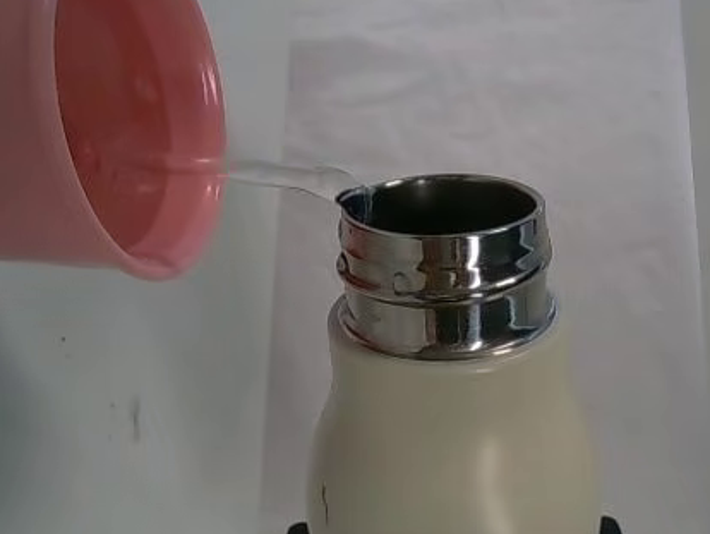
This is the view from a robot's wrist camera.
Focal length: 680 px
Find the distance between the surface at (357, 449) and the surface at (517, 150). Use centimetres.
about 43.0 centimetres
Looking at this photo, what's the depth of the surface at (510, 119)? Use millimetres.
about 536 millimetres
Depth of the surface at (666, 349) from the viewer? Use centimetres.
about 46.5 centimetres
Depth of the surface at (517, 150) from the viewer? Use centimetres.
about 52.7 centimetres
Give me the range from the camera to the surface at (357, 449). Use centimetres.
about 13.7 centimetres
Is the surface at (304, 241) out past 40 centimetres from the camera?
yes
